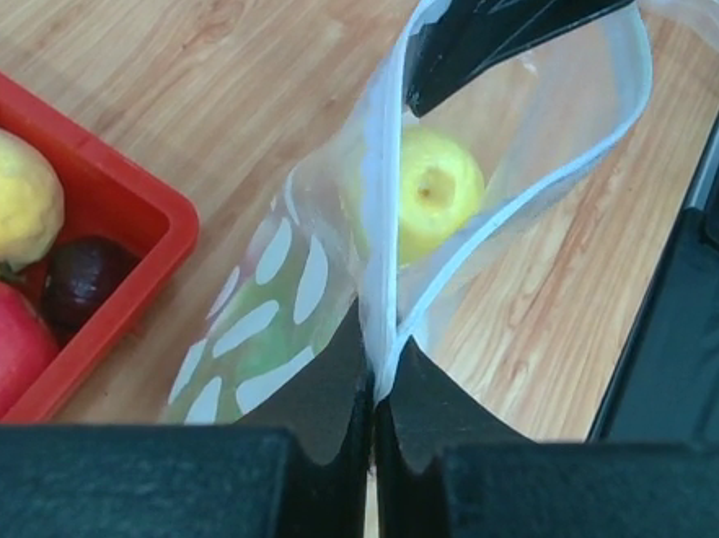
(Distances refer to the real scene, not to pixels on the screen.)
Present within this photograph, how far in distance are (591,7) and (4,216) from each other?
27.4cm

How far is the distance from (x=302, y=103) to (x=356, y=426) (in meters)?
0.390

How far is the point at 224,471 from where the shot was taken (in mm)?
33

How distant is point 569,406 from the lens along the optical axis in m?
0.404

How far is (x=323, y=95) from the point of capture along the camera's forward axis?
45.0cm

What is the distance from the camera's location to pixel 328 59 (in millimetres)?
462

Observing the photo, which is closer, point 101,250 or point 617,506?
point 617,506

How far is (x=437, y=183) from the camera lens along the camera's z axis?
294mm

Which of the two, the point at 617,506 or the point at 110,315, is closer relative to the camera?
the point at 617,506

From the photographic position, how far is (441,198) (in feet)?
0.960

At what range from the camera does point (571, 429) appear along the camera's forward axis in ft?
1.309

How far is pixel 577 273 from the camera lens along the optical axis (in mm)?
440

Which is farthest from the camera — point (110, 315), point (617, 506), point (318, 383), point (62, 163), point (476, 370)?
point (476, 370)

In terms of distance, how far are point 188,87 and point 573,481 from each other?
0.440m

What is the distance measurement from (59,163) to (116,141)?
78 mm

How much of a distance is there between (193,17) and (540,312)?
0.321 meters

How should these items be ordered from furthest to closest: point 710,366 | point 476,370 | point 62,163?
1. point 710,366
2. point 476,370
3. point 62,163

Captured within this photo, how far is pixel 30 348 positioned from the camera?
29.4cm

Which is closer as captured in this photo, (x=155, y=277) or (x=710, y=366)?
(x=155, y=277)

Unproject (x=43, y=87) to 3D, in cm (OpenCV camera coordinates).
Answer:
(-20.5, -11.8, 41.1)

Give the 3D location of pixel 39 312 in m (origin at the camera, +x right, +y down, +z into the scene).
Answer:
(-0.164, 0.022, 0.331)

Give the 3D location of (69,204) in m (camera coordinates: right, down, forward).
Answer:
(-0.164, -0.037, 0.361)
